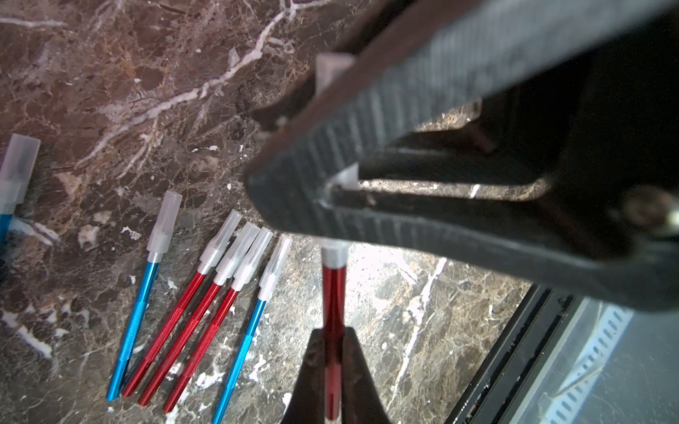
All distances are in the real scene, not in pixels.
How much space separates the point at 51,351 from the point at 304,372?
21.1cm

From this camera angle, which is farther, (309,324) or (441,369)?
(441,369)

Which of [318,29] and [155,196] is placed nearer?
[155,196]

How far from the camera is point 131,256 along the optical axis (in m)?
0.171

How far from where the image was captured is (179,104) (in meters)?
0.174

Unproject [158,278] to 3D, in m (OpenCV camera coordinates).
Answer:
(-0.128, 0.050, 0.175)

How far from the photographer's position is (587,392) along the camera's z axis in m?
0.260

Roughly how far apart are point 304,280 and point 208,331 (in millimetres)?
78

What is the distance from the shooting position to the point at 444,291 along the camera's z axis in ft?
0.737

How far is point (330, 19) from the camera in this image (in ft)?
0.640

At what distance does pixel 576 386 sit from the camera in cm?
25.5

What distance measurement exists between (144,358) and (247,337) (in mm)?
70

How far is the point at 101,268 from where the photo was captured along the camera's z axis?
0.167 m

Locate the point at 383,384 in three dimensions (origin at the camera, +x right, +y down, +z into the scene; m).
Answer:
(0.045, 0.151, 0.214)

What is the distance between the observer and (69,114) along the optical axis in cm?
16.0

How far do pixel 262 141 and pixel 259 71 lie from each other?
0.164 ft
